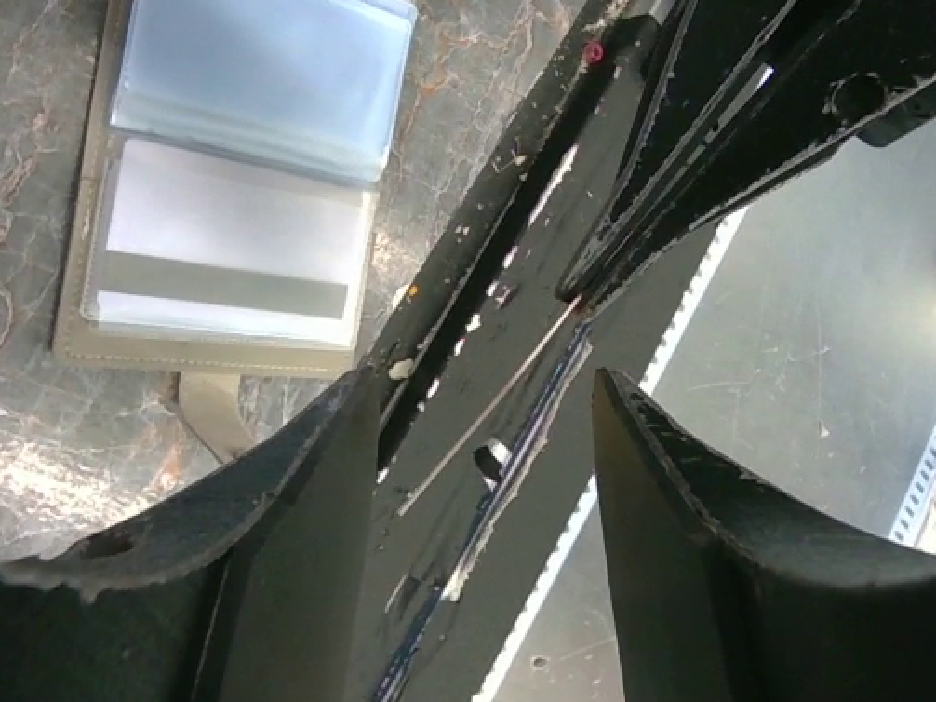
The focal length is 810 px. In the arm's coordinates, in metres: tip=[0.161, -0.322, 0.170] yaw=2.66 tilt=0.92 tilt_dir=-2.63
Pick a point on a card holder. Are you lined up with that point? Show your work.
Card holder: pixel (233, 131)
Going straight down, the gripper lands at: (221, 281)
Offset right in the image ≈ 0.006 m
Offset up in the image ≈ 0.049 m
Image right, in the arm's axes = (cos(yaw), sin(yaw)) = (cos(2.66), sin(2.66)) = (-0.886, 0.463)
Image up, in the arm's axes = (-sin(yaw), cos(yaw)) = (-0.463, -0.886)
Move = offset right * image right + offset up * image up = 0.006 * (-0.886, 0.463) + 0.049 * (-0.463, -0.886) = (-0.028, -0.041) m
Goal = tip + move = (0.161, -0.322) + (-0.028, -0.041) = (0.133, -0.363) m
Distance to move = sqrt((-0.028)^2 + (-0.041)^2) = 0.050 m
Lined up (within 0.02 m)? 0.050 >= 0.02, so no
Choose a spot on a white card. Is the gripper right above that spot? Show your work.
White card: pixel (229, 244)
Going straight down, the gripper lands at: (221, 281)
Offset right in the image ≈ 0.004 m
Offset up in the image ≈ 0.012 m
Image right, in the arm's axes = (cos(yaw), sin(yaw)) = (cos(2.66), sin(2.66)) = (-0.886, 0.463)
Image up, in the arm's axes = (-sin(yaw), cos(yaw)) = (-0.463, -0.886)
Move = offset right * image right + offset up * image up = 0.004 * (-0.886, 0.463) + 0.012 * (-0.463, -0.886) = (-0.009, -0.009) m
Goal = tip + move = (0.161, -0.322) + (-0.009, -0.009) = (0.152, -0.331) m
Distance to move = sqrt((-0.009)^2 + (-0.009)^2) = 0.013 m
Lined up (within 0.02 m)? 0.013 < 0.02, so yes
